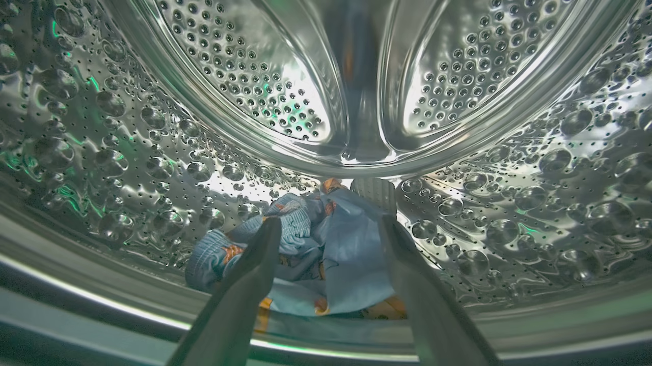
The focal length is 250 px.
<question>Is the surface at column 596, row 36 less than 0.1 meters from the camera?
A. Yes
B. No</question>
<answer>B</answer>
